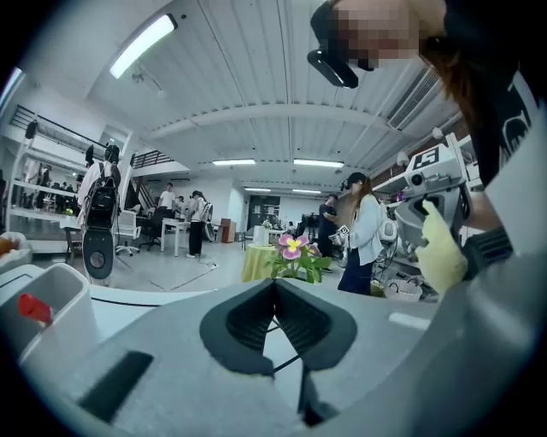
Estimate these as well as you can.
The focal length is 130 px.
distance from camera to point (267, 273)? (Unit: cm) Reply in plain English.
In camera coordinates, point (267, 273) has a depth of 138.5 cm.
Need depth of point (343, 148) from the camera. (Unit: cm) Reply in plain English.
From where the picture was taken, point (343, 148) is about 273.6 cm away.
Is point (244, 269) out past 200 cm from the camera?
no
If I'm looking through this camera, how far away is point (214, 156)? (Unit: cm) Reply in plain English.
The estimated depth of point (214, 156) from the camera is 367.8 cm.
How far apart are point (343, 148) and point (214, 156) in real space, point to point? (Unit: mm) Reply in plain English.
The segment joining point (343, 148) and point (214, 156) has a length of 3719 mm.
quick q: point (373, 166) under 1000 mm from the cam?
no
